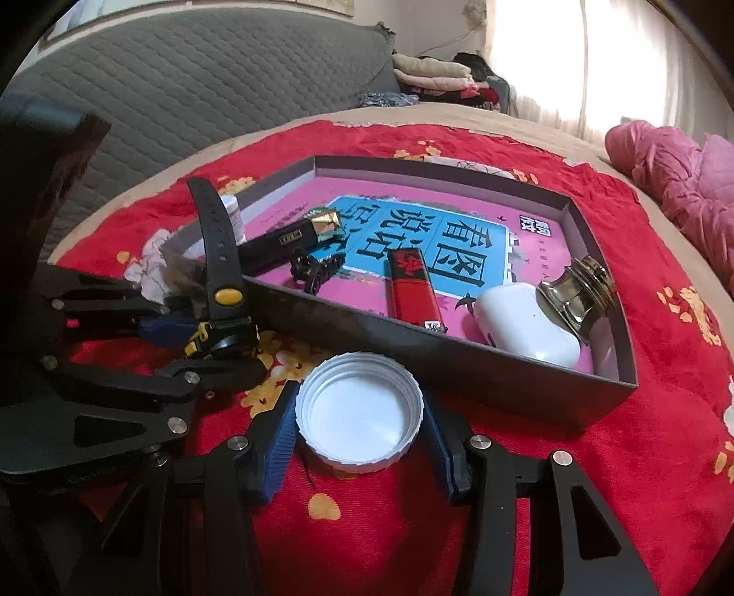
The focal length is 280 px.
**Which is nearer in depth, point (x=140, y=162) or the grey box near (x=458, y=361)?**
the grey box near (x=458, y=361)

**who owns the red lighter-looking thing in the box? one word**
Unknown

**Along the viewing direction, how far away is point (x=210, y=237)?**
11.6 centimetres

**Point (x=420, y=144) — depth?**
38.1 centimetres

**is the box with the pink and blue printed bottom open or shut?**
It's open, with small items lying inside.

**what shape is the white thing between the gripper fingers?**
round, like a bottle cap

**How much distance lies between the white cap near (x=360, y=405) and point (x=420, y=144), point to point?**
41.5 centimetres

